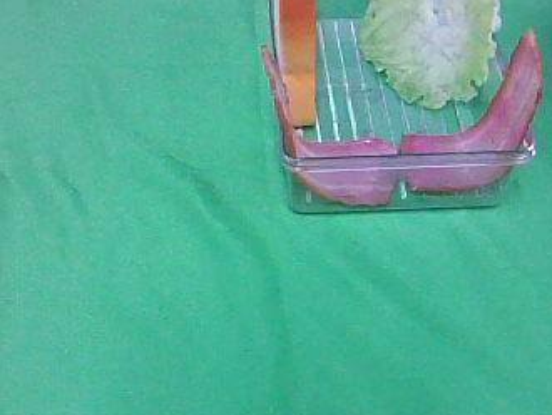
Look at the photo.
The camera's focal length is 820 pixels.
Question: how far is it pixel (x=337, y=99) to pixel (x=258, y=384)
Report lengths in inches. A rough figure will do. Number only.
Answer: 8

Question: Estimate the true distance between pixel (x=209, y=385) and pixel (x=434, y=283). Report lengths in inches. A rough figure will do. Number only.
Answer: 5

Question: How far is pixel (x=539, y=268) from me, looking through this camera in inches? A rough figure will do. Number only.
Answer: 18

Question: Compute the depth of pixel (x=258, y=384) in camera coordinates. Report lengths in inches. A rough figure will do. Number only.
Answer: 16

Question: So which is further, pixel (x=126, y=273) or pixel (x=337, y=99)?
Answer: pixel (x=337, y=99)

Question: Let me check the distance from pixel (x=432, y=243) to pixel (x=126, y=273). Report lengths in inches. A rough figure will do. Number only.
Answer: 7

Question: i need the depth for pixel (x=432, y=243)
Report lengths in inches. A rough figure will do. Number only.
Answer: 18

